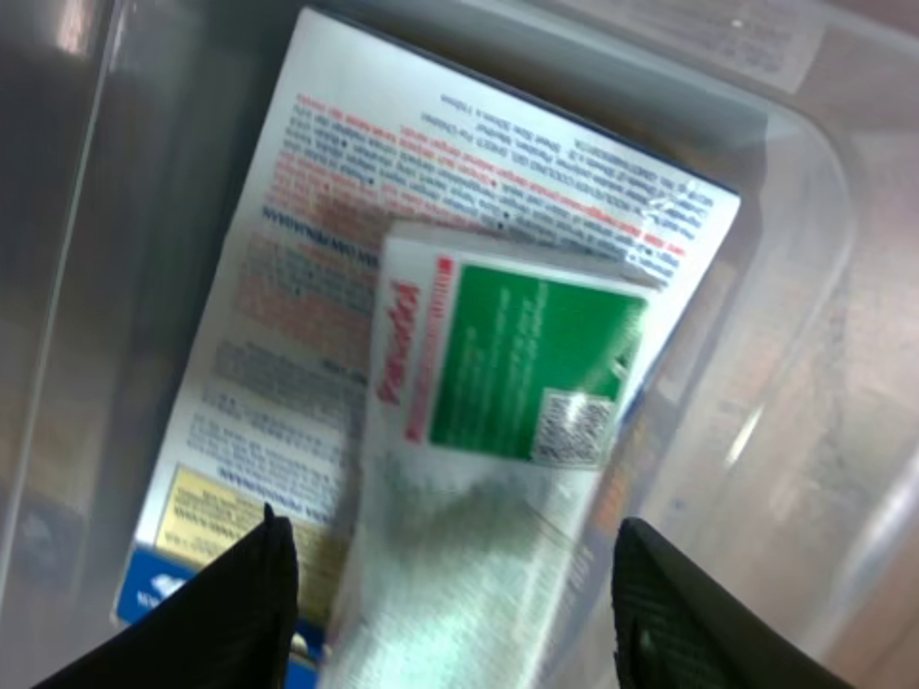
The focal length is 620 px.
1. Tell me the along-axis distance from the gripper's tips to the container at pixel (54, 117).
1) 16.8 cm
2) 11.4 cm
2
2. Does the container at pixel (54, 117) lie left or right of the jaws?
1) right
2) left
2
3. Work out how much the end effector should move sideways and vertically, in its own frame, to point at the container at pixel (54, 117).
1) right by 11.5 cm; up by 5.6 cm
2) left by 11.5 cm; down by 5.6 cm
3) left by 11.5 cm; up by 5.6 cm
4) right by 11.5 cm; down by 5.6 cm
3
